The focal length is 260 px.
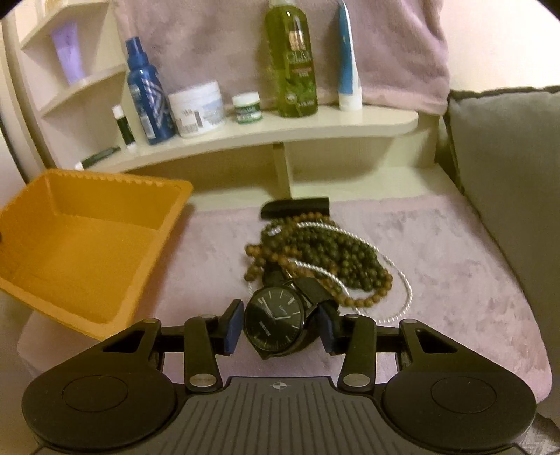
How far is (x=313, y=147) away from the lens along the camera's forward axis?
0.393 meters

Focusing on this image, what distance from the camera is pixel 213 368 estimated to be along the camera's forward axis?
6.1 centimetres

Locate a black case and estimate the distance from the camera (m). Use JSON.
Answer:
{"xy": [295, 208], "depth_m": 0.314}

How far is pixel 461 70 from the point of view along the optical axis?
0.273 m

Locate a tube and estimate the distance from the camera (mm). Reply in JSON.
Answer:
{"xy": [348, 62], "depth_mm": 258}

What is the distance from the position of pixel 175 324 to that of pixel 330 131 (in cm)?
26.2

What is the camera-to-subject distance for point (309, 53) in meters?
0.254

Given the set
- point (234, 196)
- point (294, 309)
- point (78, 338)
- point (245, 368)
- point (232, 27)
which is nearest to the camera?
point (294, 309)

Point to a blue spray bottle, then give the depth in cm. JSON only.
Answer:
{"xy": [147, 94], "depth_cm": 28.5}

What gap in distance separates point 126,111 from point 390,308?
1.515 ft

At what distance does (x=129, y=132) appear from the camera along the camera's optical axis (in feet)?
1.137

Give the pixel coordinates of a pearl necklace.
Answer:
[402,286]

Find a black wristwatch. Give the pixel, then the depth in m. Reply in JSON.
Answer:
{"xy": [274, 322], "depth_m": 0.114}

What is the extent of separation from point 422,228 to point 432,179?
0.454 feet

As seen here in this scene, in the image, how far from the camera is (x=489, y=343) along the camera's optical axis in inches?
6.43

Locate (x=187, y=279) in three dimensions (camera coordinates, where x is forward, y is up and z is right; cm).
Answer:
(28.2, -4.5, -10.1)

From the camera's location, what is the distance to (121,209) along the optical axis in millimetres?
335

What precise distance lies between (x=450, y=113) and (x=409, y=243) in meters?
0.226

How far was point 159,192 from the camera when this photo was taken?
32.2 centimetres

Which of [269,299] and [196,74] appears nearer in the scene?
[269,299]

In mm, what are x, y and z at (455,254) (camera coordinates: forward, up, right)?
(242, -17, 196)

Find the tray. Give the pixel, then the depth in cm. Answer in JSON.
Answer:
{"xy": [81, 242], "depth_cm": 30.8}

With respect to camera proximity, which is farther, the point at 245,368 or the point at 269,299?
the point at 245,368
